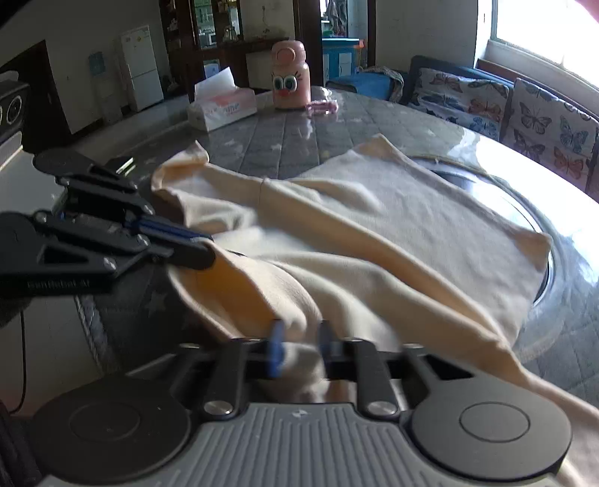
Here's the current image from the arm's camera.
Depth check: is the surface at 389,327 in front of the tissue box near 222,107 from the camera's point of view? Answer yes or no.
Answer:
Yes
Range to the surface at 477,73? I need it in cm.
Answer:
120.7 centimeters
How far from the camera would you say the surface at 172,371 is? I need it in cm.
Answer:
7.0 centimeters
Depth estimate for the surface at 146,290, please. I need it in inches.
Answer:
9.6 inches
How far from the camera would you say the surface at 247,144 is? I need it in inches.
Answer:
17.7 inches
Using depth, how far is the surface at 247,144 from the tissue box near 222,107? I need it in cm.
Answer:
12.4 centimeters
